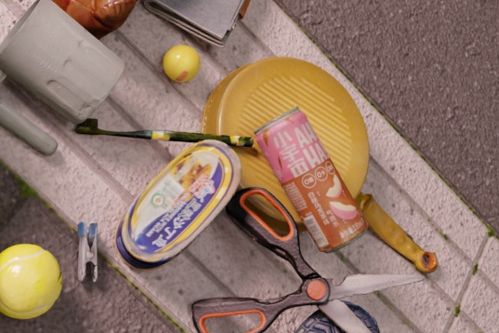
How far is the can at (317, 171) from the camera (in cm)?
87.9
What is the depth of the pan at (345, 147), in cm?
97.3
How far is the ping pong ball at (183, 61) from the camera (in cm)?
91.3
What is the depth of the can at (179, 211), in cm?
83.7
